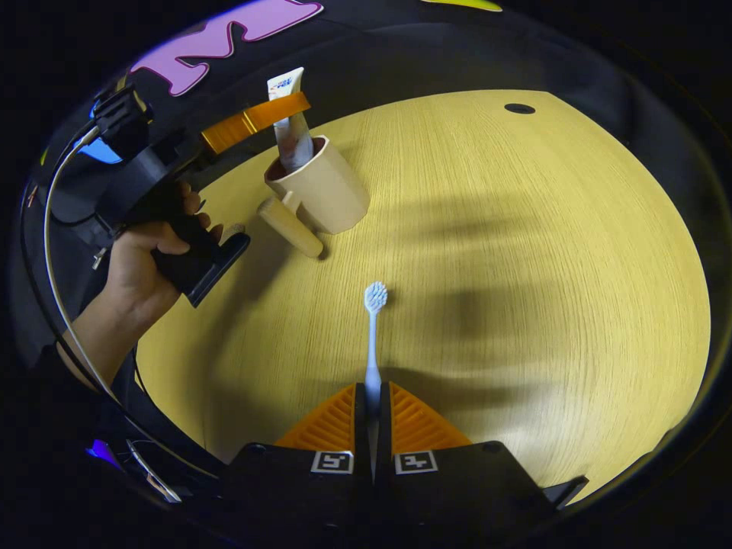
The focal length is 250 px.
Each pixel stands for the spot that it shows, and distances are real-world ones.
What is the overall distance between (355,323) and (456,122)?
1.192 feet

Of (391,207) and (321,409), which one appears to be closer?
(321,409)

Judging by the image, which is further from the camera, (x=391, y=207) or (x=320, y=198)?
(x=391, y=207)

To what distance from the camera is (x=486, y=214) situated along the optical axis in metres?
0.21

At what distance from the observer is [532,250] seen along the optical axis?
0.17 m

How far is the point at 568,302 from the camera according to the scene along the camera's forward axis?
0.14 meters

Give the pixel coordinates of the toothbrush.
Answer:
[374, 336]

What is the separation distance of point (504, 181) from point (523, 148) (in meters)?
0.09

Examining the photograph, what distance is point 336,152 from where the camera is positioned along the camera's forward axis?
8.32 inches

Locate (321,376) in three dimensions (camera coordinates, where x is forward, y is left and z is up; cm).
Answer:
(20.6, 4.2, -10.6)

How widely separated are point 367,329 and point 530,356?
137mm

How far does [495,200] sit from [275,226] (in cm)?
20.9

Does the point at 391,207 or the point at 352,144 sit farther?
the point at 352,144

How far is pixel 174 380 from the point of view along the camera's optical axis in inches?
12.36

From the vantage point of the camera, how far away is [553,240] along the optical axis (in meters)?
0.17

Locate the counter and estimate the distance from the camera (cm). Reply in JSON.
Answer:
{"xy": [531, 266], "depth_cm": 17.0}

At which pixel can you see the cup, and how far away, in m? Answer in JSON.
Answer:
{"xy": [324, 191], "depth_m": 0.220}

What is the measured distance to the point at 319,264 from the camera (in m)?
0.27

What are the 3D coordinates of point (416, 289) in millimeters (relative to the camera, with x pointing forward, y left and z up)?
(206, -43, -14)

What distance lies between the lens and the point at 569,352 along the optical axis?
0.13m
